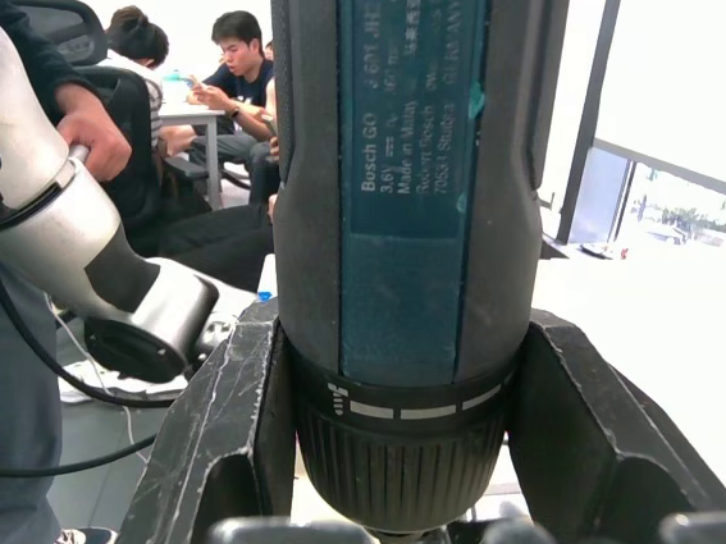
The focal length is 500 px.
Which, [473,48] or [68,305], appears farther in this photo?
[68,305]

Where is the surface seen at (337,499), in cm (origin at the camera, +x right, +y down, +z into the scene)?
(-0.4, 4.0, 8.8)

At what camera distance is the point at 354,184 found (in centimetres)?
6.0

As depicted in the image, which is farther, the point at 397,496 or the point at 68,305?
the point at 68,305

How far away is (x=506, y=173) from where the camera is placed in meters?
0.060

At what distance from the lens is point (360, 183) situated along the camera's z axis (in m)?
0.060

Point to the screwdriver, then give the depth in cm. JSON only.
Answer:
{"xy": [400, 206], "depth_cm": 6.0}

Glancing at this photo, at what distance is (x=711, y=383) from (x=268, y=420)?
1.636 feet

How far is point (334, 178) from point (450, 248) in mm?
17

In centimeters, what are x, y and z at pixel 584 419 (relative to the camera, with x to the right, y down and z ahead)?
(2.8, 1.8, 6.3)

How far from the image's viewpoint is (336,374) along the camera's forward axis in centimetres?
7.1

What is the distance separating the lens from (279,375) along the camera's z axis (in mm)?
71

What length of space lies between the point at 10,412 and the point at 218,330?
2.205ft

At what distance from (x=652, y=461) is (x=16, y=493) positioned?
1.076 meters

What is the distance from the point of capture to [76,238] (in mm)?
262

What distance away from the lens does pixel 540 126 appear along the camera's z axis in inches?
2.42

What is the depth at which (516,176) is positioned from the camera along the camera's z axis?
0.200 ft

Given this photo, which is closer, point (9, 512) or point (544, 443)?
point (544, 443)
